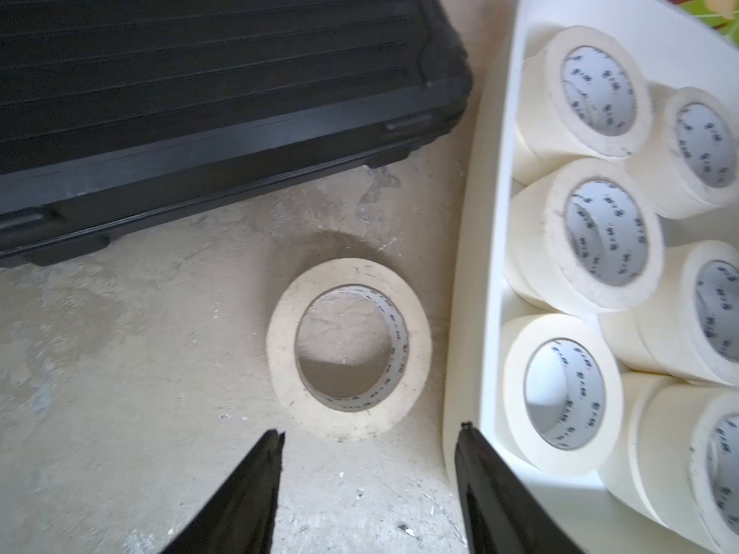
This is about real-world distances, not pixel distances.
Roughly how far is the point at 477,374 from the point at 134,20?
27.1cm

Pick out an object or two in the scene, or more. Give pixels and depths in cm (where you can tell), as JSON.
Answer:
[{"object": "loose tape roll", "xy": [281, 334], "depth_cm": 20.4}, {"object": "storage box", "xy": [478, 239]}]

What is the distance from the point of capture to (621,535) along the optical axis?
0.881 ft

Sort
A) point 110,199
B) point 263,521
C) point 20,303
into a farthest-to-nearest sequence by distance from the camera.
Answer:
point 20,303 → point 110,199 → point 263,521

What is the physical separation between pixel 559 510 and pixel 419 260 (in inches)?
9.21

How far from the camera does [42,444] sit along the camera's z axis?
0.640 ft

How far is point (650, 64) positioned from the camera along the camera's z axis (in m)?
0.316

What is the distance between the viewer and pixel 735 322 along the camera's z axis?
0.274 metres

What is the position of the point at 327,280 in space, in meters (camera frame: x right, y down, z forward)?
(-0.029, 0.002, 0.217)

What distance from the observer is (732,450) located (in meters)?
0.266

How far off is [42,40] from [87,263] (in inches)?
4.76

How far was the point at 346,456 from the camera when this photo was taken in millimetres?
237

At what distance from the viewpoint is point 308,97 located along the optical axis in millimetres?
192

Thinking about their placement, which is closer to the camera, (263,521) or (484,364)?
(263,521)

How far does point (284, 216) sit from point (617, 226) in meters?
0.285

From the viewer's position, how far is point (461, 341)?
222mm

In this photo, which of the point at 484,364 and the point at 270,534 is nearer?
the point at 270,534

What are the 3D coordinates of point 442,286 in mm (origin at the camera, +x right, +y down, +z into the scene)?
(65, 7, 278)
